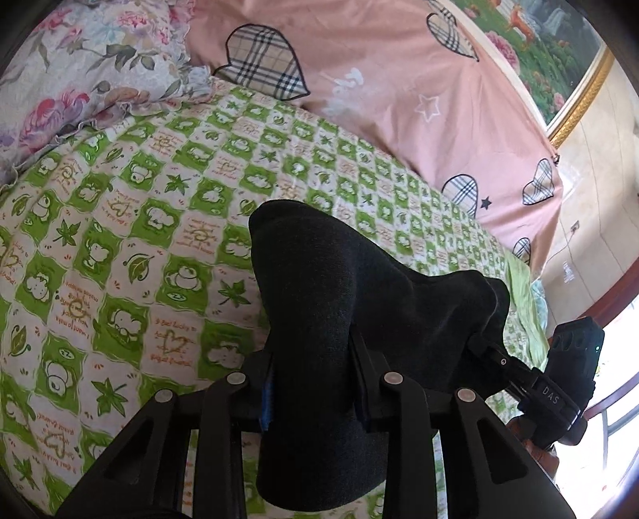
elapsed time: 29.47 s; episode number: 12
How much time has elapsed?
The elapsed time is 29.47 s.

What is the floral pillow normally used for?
It is normally used to support a person's head while they rest or sleep.

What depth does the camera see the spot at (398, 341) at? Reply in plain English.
I'd estimate 0.133 meters.

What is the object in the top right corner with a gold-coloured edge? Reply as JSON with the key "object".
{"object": "framed picture"}

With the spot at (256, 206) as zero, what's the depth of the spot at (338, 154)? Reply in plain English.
Just about 0.122 meters.

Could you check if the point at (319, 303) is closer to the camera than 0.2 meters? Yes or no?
Yes.

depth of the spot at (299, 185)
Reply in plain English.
Around 0.293 meters.

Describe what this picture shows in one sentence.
Black gripper jaws are at a piece of dark cloth above a bed with a green and white patterned sheet, with a second gripper reaching the cloth from the right.

